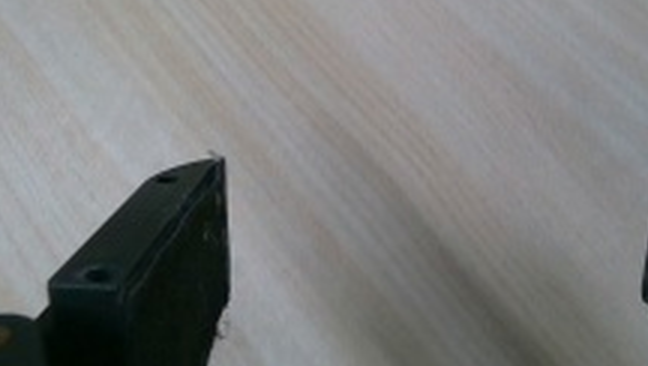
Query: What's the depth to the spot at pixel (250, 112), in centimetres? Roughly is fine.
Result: approx. 15 centimetres
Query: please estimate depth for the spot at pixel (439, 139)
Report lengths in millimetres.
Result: approx. 141 millimetres
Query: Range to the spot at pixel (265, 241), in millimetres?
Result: approx. 146 millimetres
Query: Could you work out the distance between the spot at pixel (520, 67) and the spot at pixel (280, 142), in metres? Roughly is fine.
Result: approx. 0.06 metres
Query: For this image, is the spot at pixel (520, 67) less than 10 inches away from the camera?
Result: yes
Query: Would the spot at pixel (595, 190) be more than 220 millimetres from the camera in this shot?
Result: no
